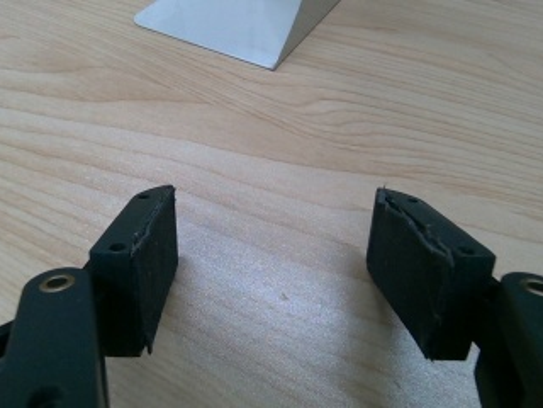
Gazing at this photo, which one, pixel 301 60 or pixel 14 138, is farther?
pixel 301 60

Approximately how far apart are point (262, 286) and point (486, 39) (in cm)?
17.3

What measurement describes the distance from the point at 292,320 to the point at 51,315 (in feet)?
0.20

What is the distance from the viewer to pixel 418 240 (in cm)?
7.2

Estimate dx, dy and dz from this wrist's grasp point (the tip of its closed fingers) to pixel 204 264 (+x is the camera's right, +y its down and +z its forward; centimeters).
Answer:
(-2.0, 1.1, -0.8)

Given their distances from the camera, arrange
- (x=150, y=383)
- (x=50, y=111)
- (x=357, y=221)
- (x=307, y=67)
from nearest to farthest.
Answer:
(x=150, y=383) < (x=357, y=221) < (x=50, y=111) < (x=307, y=67)

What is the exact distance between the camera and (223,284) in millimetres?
102

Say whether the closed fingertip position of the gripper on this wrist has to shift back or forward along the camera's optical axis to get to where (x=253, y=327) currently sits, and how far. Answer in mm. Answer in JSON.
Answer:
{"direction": "back", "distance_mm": 17}

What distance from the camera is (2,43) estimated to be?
0.16 metres

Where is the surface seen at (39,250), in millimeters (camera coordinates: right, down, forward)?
(-68, 14, 103)

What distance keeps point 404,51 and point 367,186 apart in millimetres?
89

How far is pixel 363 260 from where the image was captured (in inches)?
4.32

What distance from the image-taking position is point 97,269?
0.06m

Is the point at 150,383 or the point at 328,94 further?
the point at 328,94

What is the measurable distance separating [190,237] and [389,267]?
5.7 cm

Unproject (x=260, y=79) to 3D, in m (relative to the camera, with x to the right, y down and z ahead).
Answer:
(-0.005, -0.054, 0.159)

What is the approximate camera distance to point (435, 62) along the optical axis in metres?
0.17

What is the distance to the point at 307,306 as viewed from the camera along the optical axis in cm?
10.0

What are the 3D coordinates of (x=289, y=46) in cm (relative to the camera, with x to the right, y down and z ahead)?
(0.8, -7.2, 16.9)

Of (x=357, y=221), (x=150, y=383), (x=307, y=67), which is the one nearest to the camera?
(x=150, y=383)

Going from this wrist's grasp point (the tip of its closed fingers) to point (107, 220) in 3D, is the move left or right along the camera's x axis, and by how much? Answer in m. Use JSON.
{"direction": "left", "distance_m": 0.051}

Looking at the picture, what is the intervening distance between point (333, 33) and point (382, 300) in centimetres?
13.8

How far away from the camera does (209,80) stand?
156mm

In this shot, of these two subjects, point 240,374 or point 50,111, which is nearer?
point 240,374

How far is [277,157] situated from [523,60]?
134mm

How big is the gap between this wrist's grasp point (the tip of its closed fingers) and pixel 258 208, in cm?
0.9

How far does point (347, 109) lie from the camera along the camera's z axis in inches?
5.90
